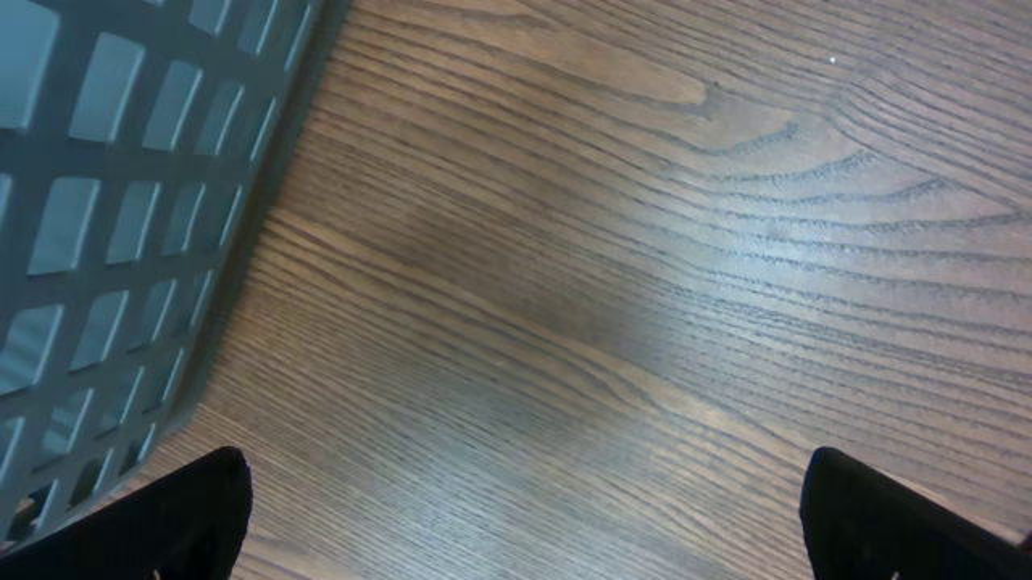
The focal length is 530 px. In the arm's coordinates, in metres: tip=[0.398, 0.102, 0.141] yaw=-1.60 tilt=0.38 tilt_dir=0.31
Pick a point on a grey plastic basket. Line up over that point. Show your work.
Grey plastic basket: pixel (152, 94)
Where the gripper would land: (558, 333)
Gap right in the picture ~ -0.106 m
Gap up in the picture ~ 0.081 m
Picture right, in the arm's axes = (cos(yaw), sin(yaw)) = (cos(-1.60), sin(-1.60)) = (-0.029, -1.000)
Picture up, in the arm's axes = (-sin(yaw), cos(yaw)) = (1.000, -0.029)
Move = gap right * picture right + gap up * picture up = -0.106 * (-0.029, -1.000) + 0.081 * (1.000, -0.029) = (0.084, 0.104) m
New position = tip + move = (0.398, 0.102) + (0.084, 0.104) = (0.482, 0.206) m
Length of the move = sqrt(0.084**2 + 0.104**2) = 0.134 m
Lined up before moving (within 0.02 m)? 0.134 >= 0.02, so no
